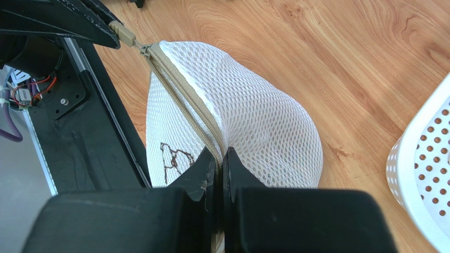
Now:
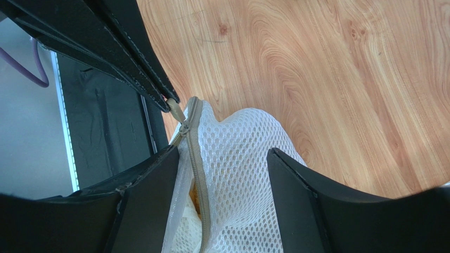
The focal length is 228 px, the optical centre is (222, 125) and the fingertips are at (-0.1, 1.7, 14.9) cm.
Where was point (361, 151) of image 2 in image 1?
[333, 112]
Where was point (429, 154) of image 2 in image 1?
[394, 95]
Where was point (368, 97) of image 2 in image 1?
[322, 62]
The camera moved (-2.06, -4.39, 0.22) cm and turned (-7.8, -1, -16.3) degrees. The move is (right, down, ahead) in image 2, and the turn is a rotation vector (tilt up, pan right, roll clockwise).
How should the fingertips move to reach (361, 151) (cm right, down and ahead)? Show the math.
Match in image 1: (333, 112)
Lens distortion: small
With the camera's turn undone = (333, 112) rotated by (7.8, 1, 16.3) degrees = (342, 114)
Shift in y = 114 - 151 = -37 px
Pixels from centre = 114 - 125 = -11 px
Depth = (focal length × move down - pixels from centre × move ahead) / shift = (228 × (-4.39) - (-11) × 0.22) / (-37) = (-1000.92 - (-2.42)) / (-37) = -998.5 / (-37) = 27.0 cm
Right of the camera ≈ 16.7 cm
Down from the camera ≈ 3.1 cm
From the fingertips = (right, down, depth) - fingertips = (16.7, 3.1, 27.0) - (-0.1, 1.7, 14.9) = (16.8, 1.4, 12.1) cm
Is that point where the fingertips would close? no
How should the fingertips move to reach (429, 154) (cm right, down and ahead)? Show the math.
Match in image 1: (394, 95)
Lens distortion: small
With the camera's turn undone = (394, 95) rotated by (7.8, 1, 16.3) degrees = (409, 115)
Shift in y = 115 - 154 = -39 px
Pixels from centre = 115 - 125 = -10 px
Depth = (focal length × move down - pixels from centre × move ahead) / shift = (228 × (-4.39) - (-10) × 0.22) / (-39) = (-1000.92 - (-2.2)) / (-39) = -998.72 / (-39) = 25.6 cm
Right of the camera ≈ 23.7 cm
Down from the camera ≈ 3.3 cm
From the fingertips = (right, down, depth) - fingertips = (23.7, 3.3, 25.6) - (-0.1, 1.7, 14.9) = (23.8, 1.6, 10.7) cm
Is that point where the fingertips would close? no
